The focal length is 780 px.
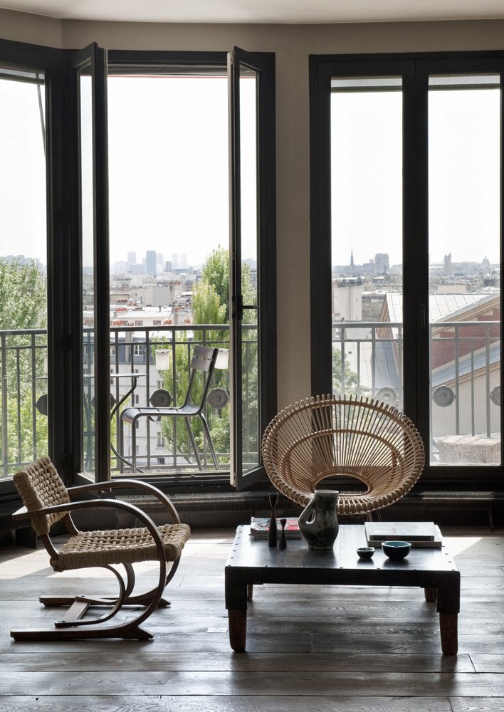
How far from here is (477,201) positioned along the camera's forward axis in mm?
4684

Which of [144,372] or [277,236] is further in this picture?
[144,372]

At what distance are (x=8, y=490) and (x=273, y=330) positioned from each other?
1.79 metres

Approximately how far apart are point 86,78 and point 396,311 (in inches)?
88.8

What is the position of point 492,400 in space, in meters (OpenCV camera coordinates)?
(1.48, 0.27, 4.79)

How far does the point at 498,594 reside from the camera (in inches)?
137

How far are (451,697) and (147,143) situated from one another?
5568 millimetres

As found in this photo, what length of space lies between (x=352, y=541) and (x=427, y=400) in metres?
1.65

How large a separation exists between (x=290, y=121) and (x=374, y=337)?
140 cm

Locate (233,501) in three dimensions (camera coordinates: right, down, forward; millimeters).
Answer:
(-112, 862, 4605)

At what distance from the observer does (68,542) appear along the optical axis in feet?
10.6

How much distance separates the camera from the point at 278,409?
15.7 feet

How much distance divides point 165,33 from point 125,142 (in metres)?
2.38

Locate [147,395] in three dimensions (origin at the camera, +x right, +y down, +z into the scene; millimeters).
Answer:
(-846, 320, 6309)

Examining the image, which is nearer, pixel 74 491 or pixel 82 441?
pixel 74 491

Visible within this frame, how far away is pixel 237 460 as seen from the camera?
4.39m

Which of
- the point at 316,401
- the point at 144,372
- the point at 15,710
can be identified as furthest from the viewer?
the point at 144,372

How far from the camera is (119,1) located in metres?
4.21

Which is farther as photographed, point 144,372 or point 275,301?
point 144,372

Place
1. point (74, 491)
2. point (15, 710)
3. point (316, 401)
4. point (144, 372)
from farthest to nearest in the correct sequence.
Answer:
point (144, 372)
point (316, 401)
point (74, 491)
point (15, 710)

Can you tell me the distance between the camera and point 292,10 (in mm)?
4391

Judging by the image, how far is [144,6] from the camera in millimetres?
4277

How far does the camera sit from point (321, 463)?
429 cm
